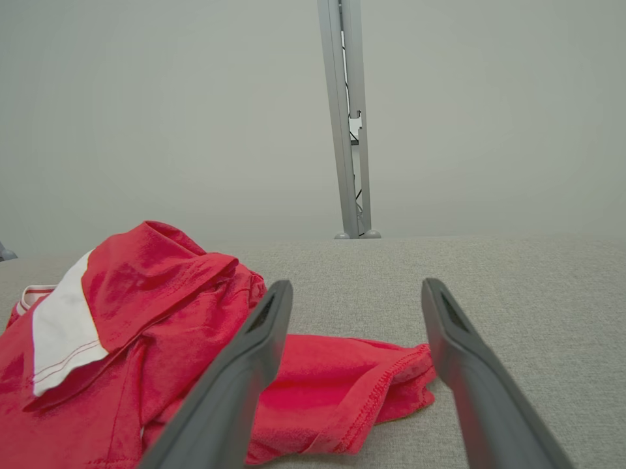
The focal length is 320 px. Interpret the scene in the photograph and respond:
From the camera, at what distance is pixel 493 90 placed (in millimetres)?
586

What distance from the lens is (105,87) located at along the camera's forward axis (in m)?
0.727

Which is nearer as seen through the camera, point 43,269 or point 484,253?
point 484,253

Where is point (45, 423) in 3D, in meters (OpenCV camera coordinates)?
(-0.160, 0.113, 0.198)

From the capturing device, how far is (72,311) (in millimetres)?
226

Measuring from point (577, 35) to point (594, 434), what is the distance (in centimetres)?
65.6

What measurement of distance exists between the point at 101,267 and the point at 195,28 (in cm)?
57.2

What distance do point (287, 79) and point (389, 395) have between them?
61.7 cm

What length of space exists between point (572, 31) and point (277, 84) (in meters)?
0.536

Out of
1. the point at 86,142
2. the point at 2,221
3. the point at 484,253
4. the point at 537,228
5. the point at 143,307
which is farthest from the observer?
the point at 2,221

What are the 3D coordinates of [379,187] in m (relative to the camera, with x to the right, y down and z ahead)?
(0.147, -0.106, 0.712)

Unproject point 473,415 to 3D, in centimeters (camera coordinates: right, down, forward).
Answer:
(3.4, 3.8, 6.2)

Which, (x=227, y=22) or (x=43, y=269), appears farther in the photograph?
(x=227, y=22)

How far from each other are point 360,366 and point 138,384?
0.136 meters

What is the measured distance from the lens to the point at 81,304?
0.759 feet

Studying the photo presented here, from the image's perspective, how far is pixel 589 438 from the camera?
0.163m

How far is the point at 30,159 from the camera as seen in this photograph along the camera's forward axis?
0.835 metres

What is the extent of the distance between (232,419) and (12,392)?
0.806 ft

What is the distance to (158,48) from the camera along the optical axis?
2.215 feet

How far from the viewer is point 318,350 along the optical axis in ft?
0.715

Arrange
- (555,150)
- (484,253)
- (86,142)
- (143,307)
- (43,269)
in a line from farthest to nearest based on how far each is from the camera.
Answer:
(86,142), (555,150), (43,269), (484,253), (143,307)

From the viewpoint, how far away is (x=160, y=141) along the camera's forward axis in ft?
2.474

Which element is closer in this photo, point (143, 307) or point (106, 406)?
point (106, 406)
